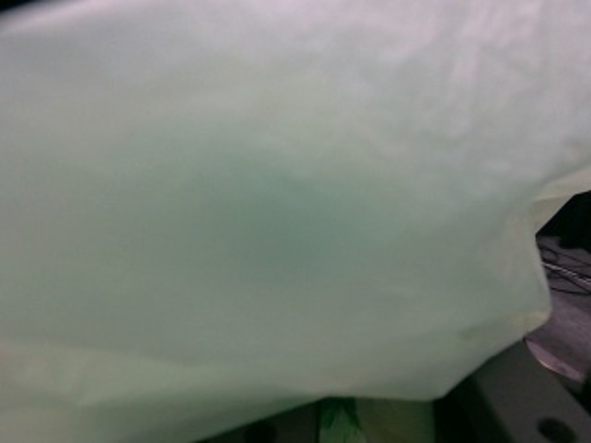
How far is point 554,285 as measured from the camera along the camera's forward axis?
1.699 meters

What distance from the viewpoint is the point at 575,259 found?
1.877 meters

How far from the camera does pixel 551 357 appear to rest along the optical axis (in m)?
1.341

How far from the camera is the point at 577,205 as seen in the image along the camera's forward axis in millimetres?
1901

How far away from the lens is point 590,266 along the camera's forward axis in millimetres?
1832

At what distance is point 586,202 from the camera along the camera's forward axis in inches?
73.51
